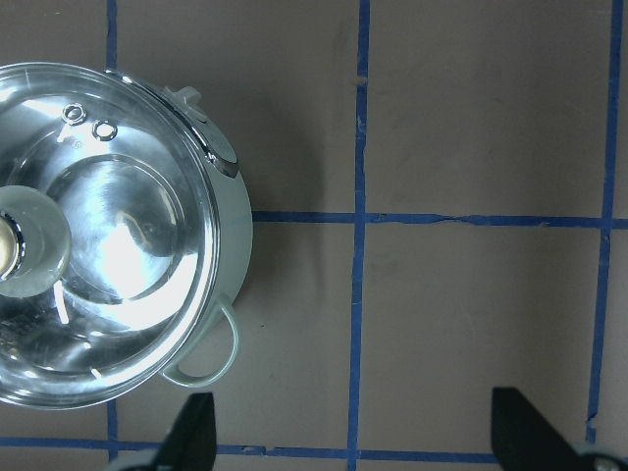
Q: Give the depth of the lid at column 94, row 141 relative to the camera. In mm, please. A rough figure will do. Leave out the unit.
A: 355
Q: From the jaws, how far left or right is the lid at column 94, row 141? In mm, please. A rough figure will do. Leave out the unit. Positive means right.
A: -185
